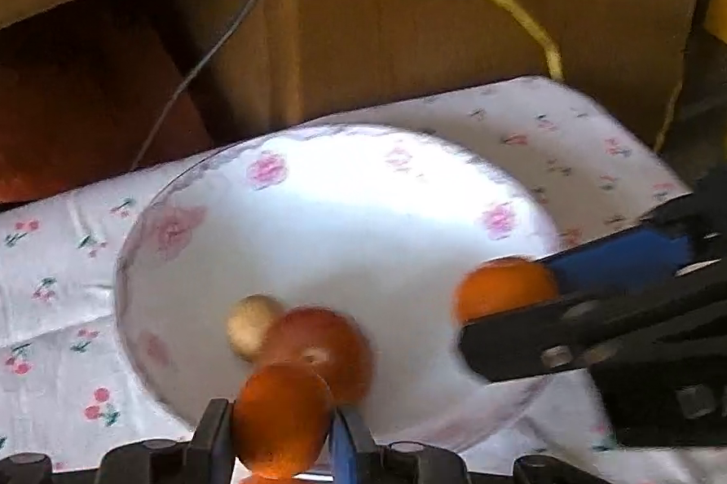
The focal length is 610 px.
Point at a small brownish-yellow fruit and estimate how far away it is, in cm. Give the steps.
Pixel: (253, 314)
Edges: (233, 349), (267, 295)
Size in the image = sqrt((267 - 233)^2 + (349 - 295)^2) = 64 px
True size ≈ 2.5 cm
Depth = focal length * true size / size in the image = 610 * 2.5 / 64 = 23.8 cm
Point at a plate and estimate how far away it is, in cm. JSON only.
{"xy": [366, 222], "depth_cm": 29.0}
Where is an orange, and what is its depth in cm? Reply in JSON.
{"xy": [502, 284], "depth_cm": 16.6}
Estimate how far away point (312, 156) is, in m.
0.300
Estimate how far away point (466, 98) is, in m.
0.355
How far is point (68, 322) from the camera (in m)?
0.264
